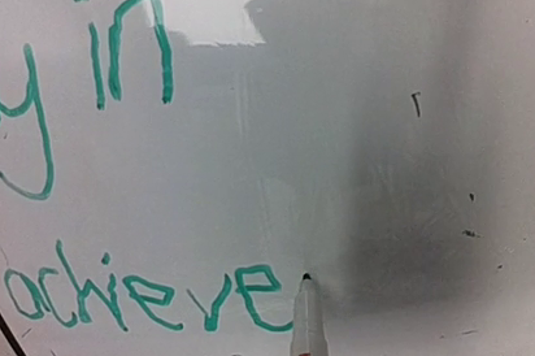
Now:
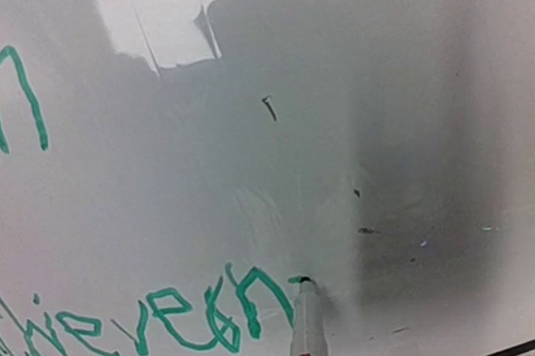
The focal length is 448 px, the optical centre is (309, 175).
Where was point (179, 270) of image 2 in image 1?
[280, 244]
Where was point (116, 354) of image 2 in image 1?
[179, 326]
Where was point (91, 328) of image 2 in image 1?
[161, 296]
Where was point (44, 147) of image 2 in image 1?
[166, 100]
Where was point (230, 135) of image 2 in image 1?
[369, 117]
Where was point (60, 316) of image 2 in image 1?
[128, 280]
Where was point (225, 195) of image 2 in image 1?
[348, 174]
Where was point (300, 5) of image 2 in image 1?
[458, 9]
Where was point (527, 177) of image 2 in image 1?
out of view
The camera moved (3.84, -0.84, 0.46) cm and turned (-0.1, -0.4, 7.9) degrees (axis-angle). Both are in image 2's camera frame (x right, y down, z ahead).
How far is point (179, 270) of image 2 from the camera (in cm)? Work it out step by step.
Match in image 1: (280, 244)
Lens distortion: too large to triangulate
Depth by eye ≈ 14.5 cm
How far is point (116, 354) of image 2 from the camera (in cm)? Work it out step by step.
Match in image 1: (179, 326)
Lens distortion: too large to triangulate
Depth by eye ≈ 16.2 cm
